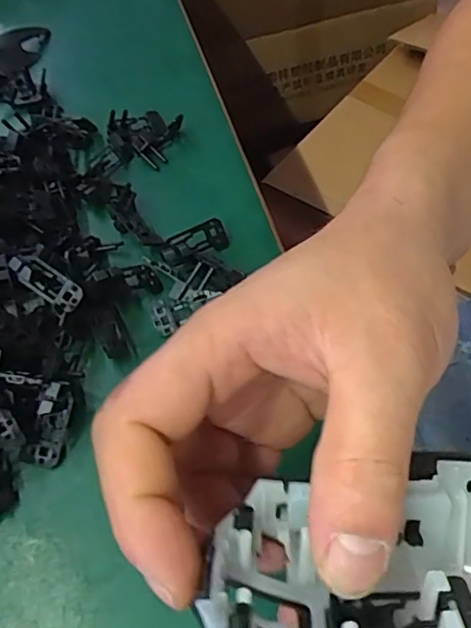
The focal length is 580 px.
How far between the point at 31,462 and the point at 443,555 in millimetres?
204

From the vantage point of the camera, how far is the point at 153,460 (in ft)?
0.535

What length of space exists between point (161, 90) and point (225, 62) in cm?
58.2

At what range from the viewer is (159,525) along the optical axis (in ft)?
0.507

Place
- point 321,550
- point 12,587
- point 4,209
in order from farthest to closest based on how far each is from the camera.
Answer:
point 4,209 → point 12,587 → point 321,550

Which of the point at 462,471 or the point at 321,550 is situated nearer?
the point at 321,550

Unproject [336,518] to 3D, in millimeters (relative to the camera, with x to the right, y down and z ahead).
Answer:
(27, 54, 155)

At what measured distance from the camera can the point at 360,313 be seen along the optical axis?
17.3 cm

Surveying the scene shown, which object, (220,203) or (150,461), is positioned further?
(220,203)

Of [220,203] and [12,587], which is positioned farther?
[220,203]

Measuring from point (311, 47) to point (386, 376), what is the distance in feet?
3.157

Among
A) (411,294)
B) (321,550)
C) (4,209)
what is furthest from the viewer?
(4,209)

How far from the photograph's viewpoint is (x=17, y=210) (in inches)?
14.00

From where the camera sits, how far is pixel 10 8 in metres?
0.527

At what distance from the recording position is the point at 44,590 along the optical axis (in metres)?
0.267

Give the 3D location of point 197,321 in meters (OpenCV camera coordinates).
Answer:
(-0.012, 0.002, 0.182)

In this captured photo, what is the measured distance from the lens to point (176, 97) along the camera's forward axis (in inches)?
17.68

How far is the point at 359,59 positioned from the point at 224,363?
1.007 m

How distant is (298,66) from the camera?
1017 millimetres

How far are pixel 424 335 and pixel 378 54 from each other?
3.292 ft

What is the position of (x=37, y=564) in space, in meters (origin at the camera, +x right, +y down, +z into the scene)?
(-0.089, 0.112, 0.273)

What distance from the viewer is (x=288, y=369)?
18.0 cm

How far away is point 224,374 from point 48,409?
148 millimetres
